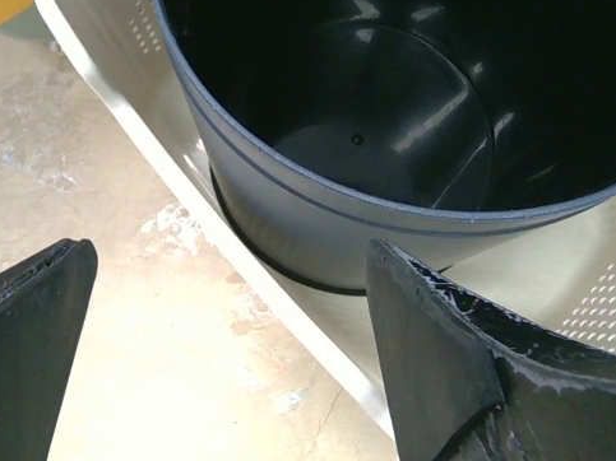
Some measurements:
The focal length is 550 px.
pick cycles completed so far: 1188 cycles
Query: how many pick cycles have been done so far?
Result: 1188 pick cycles have been completed so far.
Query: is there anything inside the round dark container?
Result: no, it looks empty
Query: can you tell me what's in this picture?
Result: a round black bucket sits inside a white plastic basket with small holes on a worn, pale floor, with two dark gripper fingers in front.
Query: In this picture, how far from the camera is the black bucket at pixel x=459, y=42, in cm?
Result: About 42.0 cm
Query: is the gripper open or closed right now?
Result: it's open
